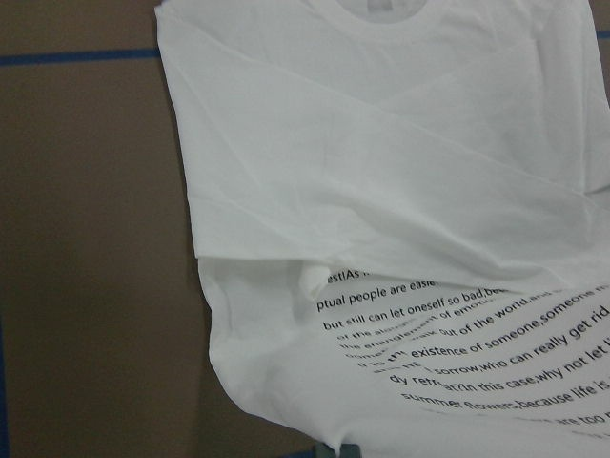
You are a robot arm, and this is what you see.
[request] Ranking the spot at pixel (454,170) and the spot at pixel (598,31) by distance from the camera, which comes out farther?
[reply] The spot at pixel (598,31).
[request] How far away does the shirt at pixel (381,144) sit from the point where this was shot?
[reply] 42.2 centimeters.
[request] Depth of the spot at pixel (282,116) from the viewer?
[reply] 40.8 centimeters.
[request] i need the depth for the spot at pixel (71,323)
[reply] 37.2 centimeters.
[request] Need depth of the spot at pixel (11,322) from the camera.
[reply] 36.4 centimeters.
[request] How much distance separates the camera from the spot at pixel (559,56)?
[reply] 48.3 centimeters.
